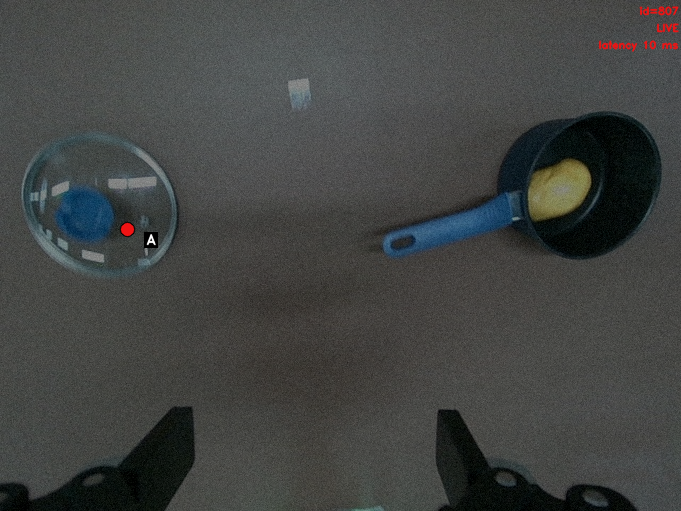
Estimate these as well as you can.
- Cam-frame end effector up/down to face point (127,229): up
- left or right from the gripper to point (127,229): left
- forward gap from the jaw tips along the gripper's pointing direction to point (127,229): 347 mm
